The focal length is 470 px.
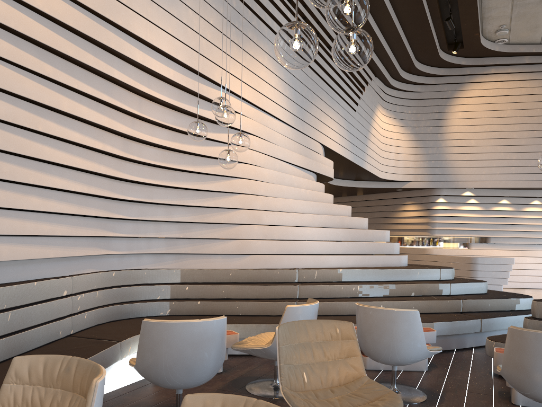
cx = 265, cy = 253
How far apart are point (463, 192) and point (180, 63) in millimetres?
10114

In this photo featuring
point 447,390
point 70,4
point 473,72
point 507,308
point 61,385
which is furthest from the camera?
point 473,72

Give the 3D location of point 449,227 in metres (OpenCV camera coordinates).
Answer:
(5.11, -0.75, 13.00)

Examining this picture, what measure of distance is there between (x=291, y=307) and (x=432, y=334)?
1894 mm

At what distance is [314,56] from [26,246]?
266cm

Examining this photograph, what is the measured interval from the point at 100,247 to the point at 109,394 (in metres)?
1.47

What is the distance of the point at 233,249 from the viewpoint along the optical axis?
5.54 meters

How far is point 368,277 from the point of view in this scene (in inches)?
240

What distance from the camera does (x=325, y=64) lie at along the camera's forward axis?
787cm

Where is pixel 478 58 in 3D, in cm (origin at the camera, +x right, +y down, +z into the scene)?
(537, -494, 1176)

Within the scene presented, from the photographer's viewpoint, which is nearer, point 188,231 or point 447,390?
point 447,390

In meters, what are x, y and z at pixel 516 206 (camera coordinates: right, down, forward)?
(6.82, -1.29, 12.69)

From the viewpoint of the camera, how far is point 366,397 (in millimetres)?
2706

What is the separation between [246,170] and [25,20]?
295cm

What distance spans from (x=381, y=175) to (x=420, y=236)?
9.48ft

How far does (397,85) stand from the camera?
39.5 feet

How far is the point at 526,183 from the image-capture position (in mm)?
11854

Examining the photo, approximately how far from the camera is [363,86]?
408 inches

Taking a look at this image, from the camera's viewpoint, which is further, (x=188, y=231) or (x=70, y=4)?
(x=188, y=231)

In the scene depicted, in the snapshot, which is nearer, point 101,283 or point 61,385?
point 61,385

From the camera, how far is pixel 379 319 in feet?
11.9

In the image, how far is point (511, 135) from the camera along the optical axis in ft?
39.1

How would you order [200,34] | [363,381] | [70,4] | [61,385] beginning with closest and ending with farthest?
[61,385], [363,381], [70,4], [200,34]
